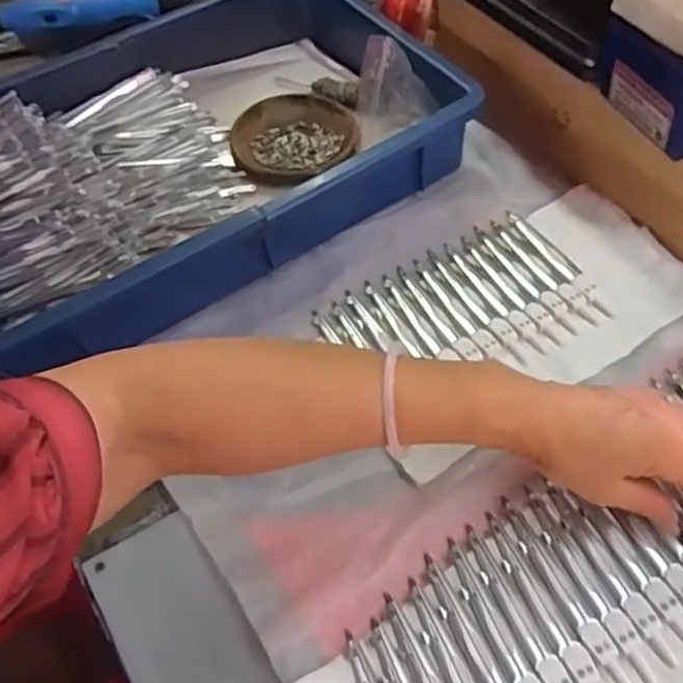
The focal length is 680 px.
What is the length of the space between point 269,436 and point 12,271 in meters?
0.317

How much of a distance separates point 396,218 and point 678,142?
0.746 feet

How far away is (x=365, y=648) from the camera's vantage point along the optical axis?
0.385 metres

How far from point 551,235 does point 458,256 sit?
0.079 meters

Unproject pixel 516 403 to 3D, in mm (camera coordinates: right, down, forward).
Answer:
(93, 33, 347)

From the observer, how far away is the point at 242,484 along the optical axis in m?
0.459

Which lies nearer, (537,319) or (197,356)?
(197,356)

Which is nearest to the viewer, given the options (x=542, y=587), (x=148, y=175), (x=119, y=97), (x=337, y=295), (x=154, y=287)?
(x=542, y=587)

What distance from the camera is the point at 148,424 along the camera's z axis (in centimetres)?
33.3

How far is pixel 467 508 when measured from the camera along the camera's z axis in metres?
0.420

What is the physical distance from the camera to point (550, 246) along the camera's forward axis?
21.54 inches

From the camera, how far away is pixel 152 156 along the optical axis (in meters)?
0.642

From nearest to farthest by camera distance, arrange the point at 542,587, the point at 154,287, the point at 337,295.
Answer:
the point at 542,587, the point at 154,287, the point at 337,295

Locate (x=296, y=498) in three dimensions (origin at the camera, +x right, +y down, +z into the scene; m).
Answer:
(-0.028, 0.104, 0.446)

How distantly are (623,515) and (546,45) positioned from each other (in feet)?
1.187

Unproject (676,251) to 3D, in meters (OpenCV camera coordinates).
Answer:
(0.265, -0.071, 0.513)

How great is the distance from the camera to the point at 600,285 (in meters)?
0.516

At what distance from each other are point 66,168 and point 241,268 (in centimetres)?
18.1

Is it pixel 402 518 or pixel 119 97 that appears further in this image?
pixel 119 97

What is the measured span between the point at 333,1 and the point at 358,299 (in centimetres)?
34.7

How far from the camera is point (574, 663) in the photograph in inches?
13.97

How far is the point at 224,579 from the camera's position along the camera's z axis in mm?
408
